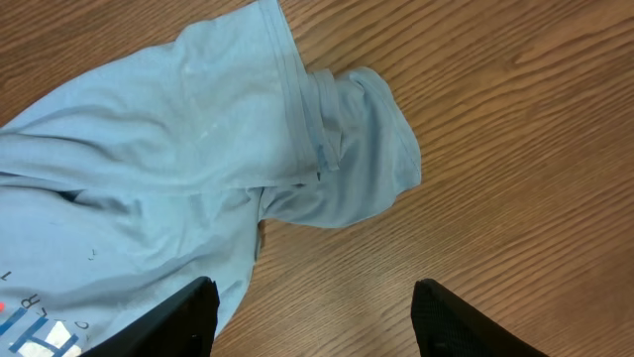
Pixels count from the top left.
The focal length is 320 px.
depth at point (59, 52) (centimetres) = 26.9
point (99, 100) observed depth (centimetres) = 27.8
point (287, 231) observed depth (centimetres) = 31.2
distance camera to point (141, 176) (centimetres) = 29.3
point (234, 102) depth from viewpoint (centimetres) = 28.5
point (533, 126) depth (centimetres) = 30.2
point (320, 151) z-depth (centimetres) = 29.7
